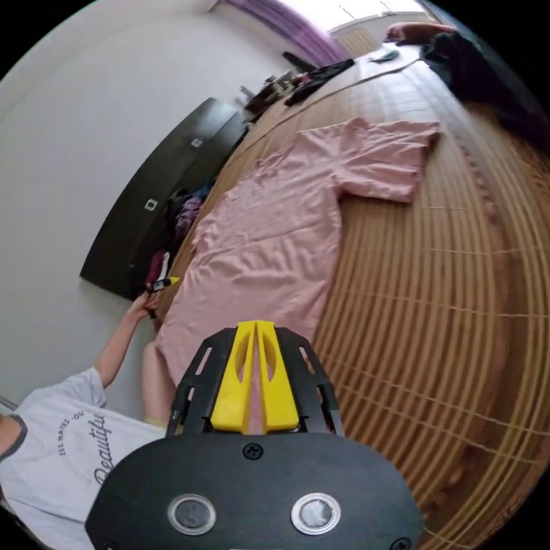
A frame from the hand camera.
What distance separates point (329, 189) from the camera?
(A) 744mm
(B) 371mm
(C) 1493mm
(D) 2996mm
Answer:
B
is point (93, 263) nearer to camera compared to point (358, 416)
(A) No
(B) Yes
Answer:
A
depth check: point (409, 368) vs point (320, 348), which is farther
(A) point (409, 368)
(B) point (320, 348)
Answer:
B
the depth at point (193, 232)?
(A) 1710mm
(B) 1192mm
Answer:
B
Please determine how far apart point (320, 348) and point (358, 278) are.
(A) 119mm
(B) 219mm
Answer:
A
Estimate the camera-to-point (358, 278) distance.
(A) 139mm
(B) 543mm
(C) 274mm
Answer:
C
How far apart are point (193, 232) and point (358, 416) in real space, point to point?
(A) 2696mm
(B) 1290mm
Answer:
B
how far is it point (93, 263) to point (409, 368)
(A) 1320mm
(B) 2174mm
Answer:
B
